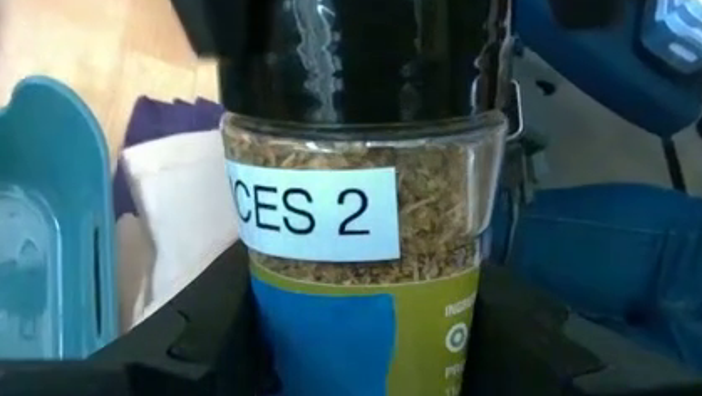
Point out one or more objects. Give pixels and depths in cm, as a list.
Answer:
- black-capped spice jar (359, 200): 7.1 cm
- teal tray (61, 200): 22.9 cm

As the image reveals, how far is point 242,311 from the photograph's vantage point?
7.4 cm

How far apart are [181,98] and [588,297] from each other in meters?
0.637

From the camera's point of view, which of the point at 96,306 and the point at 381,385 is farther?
the point at 96,306

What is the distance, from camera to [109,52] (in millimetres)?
289

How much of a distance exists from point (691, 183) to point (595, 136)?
0.433m

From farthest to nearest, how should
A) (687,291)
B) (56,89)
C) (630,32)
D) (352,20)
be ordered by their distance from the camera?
(630,32) → (687,291) → (56,89) → (352,20)

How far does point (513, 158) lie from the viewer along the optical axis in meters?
0.367

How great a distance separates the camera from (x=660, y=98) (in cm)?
113.6

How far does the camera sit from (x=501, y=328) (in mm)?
75

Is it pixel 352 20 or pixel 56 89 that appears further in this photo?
pixel 56 89

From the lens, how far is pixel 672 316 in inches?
27.23

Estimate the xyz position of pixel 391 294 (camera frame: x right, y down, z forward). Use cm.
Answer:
(0.5, 1.3, 7.6)

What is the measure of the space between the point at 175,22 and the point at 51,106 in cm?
14.9

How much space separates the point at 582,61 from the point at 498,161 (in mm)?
1168

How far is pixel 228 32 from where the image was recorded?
0.224 ft

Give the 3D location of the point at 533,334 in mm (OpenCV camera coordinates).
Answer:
(22, 17, 71)

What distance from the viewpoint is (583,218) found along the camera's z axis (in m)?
0.756
